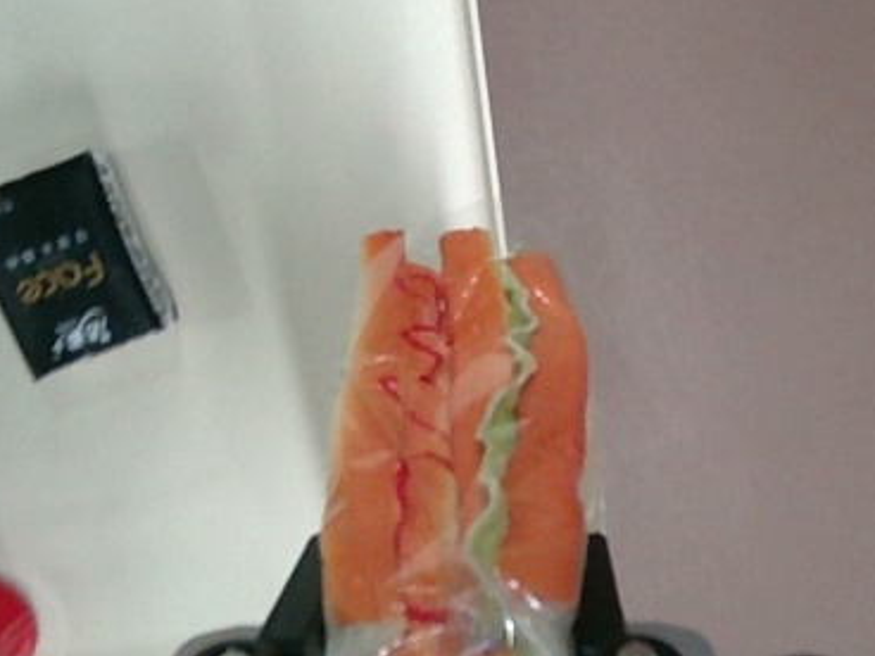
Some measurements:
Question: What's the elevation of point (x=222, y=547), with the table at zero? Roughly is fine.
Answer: about 0 inches

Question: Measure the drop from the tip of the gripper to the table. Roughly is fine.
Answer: about 9 inches

